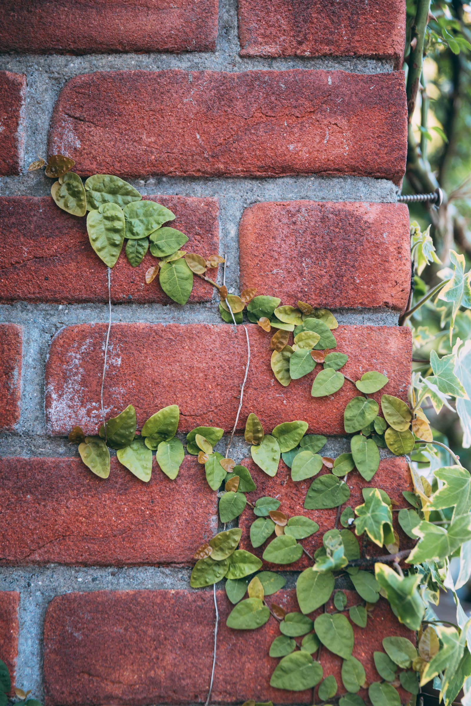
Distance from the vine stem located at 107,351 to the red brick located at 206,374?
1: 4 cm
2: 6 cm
2
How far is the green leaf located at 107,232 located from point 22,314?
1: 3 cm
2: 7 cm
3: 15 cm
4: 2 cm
2
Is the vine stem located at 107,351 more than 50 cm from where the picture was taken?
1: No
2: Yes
1
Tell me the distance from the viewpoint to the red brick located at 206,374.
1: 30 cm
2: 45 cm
1
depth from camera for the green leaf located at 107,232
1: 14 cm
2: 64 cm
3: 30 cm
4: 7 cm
3
